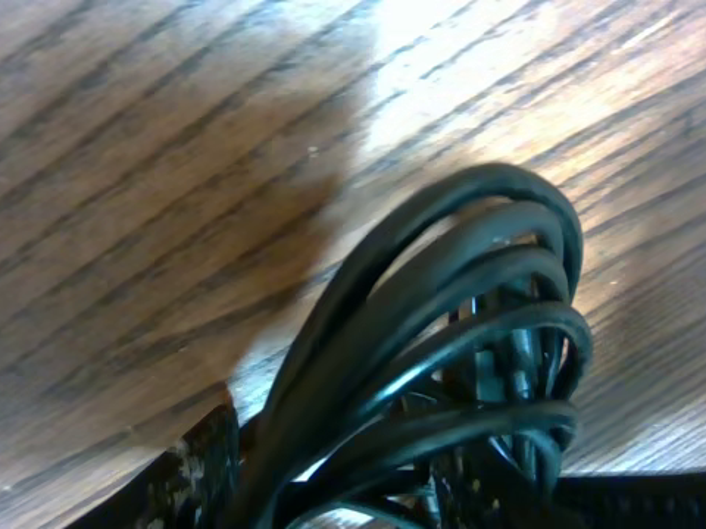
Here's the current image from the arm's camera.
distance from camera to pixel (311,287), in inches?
~3.5in
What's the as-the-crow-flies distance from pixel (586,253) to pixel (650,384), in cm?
~4.8cm
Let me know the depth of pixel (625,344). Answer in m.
~0.117m
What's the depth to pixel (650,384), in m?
~0.125m
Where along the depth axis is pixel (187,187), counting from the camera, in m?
~0.077m
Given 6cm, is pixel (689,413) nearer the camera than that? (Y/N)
N
